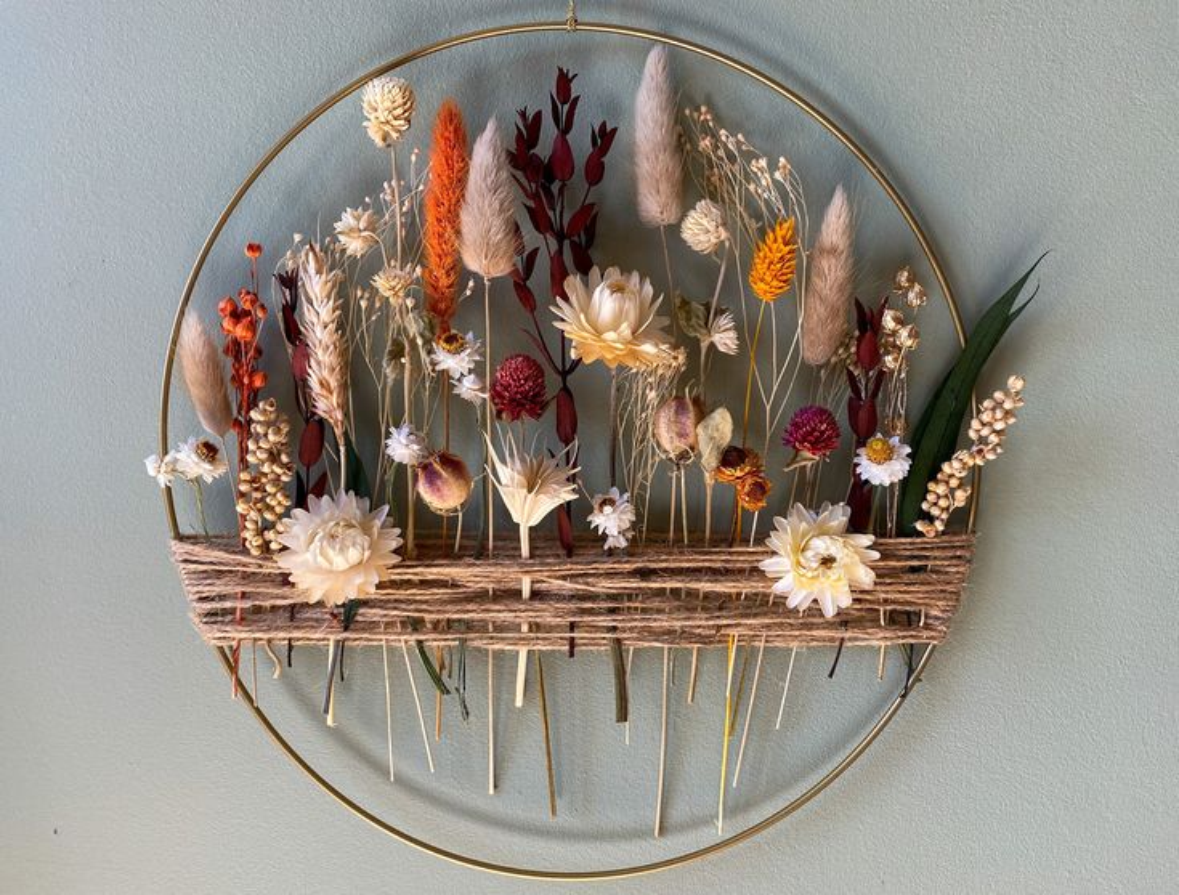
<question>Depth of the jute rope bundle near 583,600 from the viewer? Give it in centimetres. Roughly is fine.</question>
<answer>42 cm</answer>
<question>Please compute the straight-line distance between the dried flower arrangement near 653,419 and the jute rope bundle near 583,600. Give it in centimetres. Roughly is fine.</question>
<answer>7 cm</answer>
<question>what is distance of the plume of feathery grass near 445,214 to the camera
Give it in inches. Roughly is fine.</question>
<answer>16 in</answer>
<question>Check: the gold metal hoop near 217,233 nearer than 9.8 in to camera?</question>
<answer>no</answer>
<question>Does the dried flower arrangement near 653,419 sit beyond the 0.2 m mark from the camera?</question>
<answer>yes</answer>
